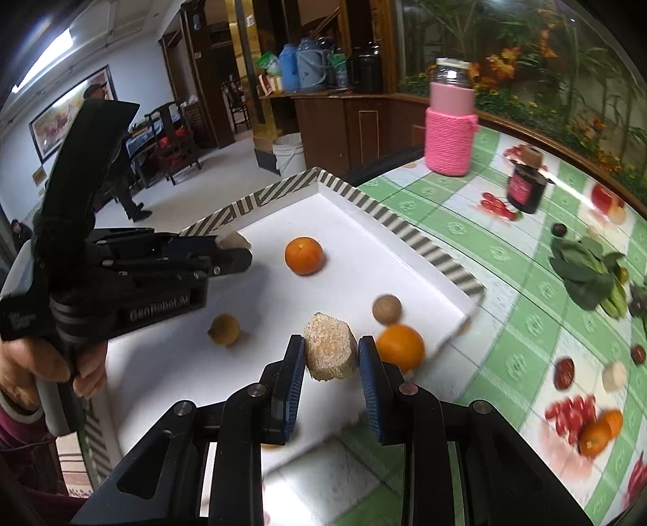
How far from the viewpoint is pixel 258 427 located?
66mm

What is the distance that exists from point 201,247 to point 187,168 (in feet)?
10.898

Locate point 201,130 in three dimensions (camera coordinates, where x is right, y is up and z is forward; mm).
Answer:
(-1880, 2163, 2823)

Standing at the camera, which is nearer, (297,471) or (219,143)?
(297,471)

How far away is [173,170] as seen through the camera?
2465mm

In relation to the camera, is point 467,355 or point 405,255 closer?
point 467,355

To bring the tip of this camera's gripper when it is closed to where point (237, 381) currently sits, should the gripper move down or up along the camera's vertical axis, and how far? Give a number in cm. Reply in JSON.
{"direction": "down", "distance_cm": 3.8}

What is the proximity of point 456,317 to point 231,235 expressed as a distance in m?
0.186

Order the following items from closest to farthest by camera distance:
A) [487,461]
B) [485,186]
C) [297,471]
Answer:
[487,461], [297,471], [485,186]

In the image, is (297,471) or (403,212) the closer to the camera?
(297,471)

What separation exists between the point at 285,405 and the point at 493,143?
528 mm

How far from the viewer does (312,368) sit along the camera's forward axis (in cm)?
11.0

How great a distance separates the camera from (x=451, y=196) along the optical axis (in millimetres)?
294

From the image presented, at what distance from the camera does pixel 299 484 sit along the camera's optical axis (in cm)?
11.5

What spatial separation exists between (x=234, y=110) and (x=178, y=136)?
71.66 inches

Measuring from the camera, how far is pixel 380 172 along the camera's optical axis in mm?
338

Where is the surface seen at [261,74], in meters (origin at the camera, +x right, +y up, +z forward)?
(-0.495, 1.467, 1.290)

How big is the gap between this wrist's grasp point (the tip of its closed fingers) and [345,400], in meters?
0.047

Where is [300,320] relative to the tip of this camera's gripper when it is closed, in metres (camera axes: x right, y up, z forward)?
(-0.024, 0.004, 0.059)

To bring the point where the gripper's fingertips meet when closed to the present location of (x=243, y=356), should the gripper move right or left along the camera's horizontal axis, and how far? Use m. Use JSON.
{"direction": "left", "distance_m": 0.066}

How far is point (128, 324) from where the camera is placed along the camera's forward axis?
0.077 metres

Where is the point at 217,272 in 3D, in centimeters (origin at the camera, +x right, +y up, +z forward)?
(-7.3, 0.4, 15.0)

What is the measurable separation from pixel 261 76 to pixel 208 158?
1.816m

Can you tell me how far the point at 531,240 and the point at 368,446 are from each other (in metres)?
0.286

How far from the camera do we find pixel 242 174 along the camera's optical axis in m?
2.130

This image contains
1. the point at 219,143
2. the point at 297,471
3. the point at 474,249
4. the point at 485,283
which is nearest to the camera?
the point at 297,471

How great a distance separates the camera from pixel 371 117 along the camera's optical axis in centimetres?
111.2
